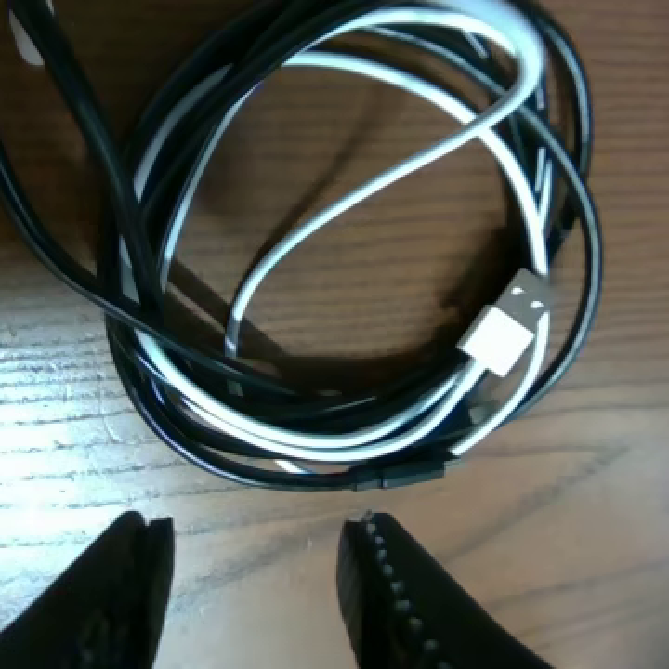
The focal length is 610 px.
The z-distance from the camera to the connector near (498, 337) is 15 centimeters.
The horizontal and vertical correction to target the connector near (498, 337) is 6 centimeters to the right and 0 centimeters up.
